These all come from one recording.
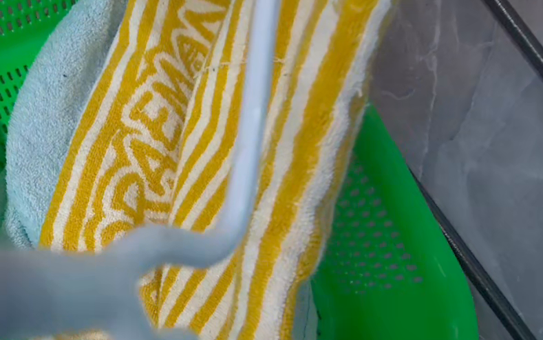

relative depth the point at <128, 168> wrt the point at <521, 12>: -25.5 cm.
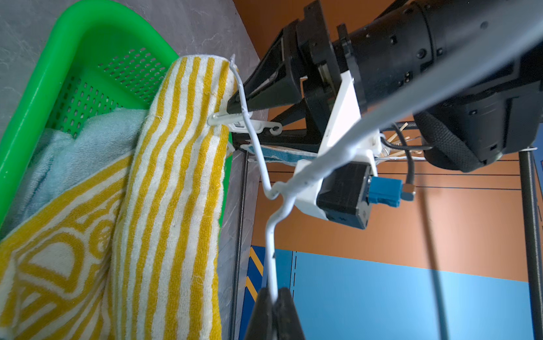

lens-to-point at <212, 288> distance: 16.8 cm.
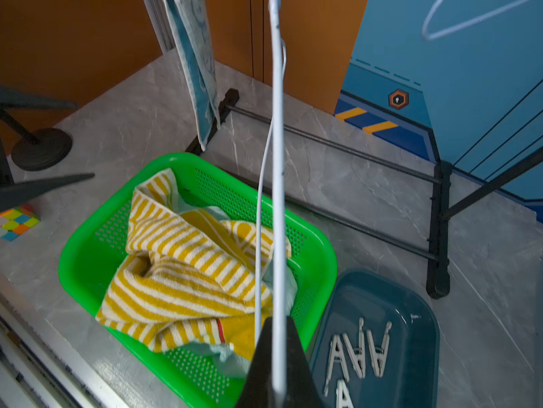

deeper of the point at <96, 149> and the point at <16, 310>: The point at <96, 149>.
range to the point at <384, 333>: 38.6 cm.
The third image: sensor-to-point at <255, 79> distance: 70.4 cm.
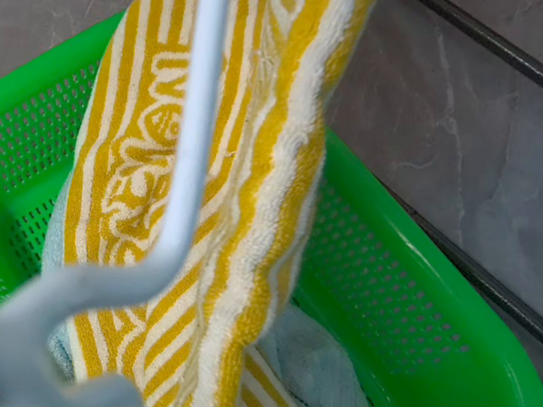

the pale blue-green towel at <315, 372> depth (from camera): 36.6 cm.
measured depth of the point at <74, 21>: 48.9 cm.
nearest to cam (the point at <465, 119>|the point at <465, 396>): The point at <465, 396>.
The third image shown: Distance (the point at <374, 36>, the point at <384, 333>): 52.9 cm.
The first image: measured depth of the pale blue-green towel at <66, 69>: 29.2 cm.
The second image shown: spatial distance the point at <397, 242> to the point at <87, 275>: 65.5 cm.
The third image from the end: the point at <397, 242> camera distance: 59.3 cm.
